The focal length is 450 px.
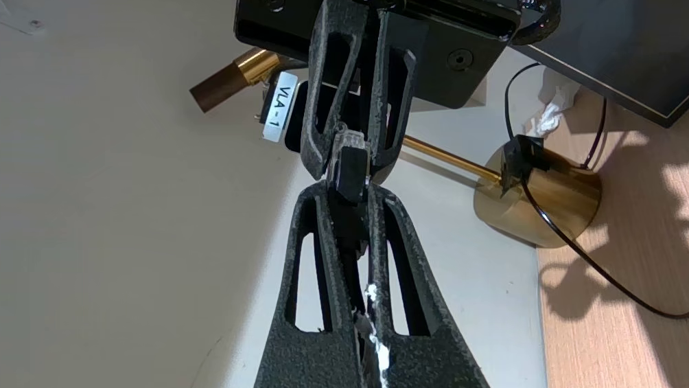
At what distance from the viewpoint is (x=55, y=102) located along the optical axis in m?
0.511

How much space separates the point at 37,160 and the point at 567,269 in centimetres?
65.9

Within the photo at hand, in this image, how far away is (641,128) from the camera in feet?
1.910

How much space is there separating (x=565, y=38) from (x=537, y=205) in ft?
0.610

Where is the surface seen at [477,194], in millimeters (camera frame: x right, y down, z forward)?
(193, 2, 668)

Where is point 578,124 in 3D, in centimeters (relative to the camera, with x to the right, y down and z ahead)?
(35.2, -10.3, 70.5)

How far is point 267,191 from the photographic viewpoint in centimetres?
55.5

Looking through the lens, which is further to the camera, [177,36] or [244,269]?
[177,36]

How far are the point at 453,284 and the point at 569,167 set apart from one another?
21.5cm

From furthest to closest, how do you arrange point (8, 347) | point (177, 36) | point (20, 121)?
point (177, 36) > point (20, 121) > point (8, 347)

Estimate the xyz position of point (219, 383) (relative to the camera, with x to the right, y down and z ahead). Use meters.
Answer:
(-0.121, 0.184, 0.414)

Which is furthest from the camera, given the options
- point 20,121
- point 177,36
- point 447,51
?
point 177,36

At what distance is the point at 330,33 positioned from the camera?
0.162 metres

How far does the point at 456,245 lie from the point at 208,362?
0.364 m

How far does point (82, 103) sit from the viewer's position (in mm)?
524

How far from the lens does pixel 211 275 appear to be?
0.469 metres

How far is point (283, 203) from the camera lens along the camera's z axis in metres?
0.554

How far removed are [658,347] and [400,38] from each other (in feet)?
1.452

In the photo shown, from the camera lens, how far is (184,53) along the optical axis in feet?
2.064

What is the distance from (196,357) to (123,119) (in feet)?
1.004

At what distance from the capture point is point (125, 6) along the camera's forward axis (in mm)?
637

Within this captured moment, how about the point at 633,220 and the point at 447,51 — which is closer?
the point at 447,51

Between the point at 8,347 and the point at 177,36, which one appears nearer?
the point at 8,347
